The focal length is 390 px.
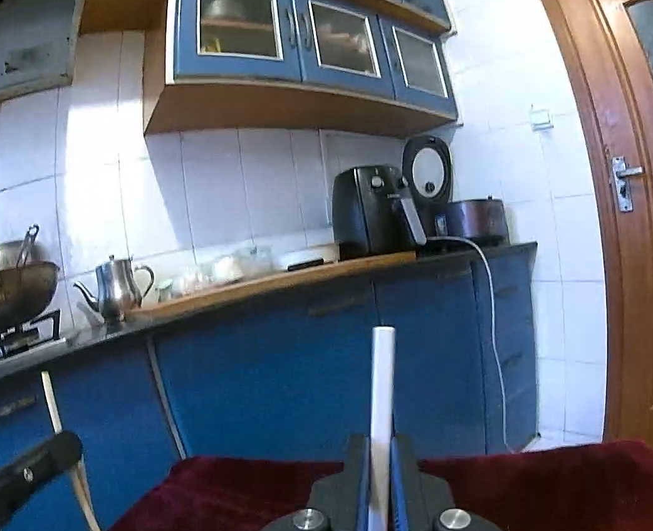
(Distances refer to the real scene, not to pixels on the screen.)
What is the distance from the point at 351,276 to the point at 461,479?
49.2cm

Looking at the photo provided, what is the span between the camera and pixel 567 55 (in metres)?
1.001

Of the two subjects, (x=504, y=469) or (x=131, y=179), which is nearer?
(x=504, y=469)

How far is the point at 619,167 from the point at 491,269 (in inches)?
22.28

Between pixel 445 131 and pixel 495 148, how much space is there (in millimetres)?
243

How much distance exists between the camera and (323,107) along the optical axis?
3.858 feet

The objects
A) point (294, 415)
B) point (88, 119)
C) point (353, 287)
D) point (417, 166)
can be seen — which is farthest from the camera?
point (417, 166)

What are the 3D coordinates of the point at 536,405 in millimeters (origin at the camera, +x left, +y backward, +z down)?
(-823, -1269, 523)

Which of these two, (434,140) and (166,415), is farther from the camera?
(434,140)

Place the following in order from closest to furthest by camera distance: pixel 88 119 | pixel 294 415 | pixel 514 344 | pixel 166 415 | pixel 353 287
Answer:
pixel 166 415
pixel 294 415
pixel 353 287
pixel 88 119
pixel 514 344

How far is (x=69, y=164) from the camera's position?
89.9 centimetres

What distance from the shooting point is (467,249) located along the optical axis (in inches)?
41.87

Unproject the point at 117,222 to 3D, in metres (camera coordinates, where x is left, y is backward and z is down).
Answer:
(0.590, -0.975, -0.147)

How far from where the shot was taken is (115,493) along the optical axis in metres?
0.464

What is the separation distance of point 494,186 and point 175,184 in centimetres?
110.9

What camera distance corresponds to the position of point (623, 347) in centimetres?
96.7

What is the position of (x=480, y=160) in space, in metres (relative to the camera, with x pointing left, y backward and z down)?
(-0.578, -1.384, -0.434)

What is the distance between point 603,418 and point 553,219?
0.752 meters

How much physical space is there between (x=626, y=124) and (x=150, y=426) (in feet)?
4.765

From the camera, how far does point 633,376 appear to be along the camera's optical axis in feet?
3.067

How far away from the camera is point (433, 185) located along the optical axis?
56.66 inches

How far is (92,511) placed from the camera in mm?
152
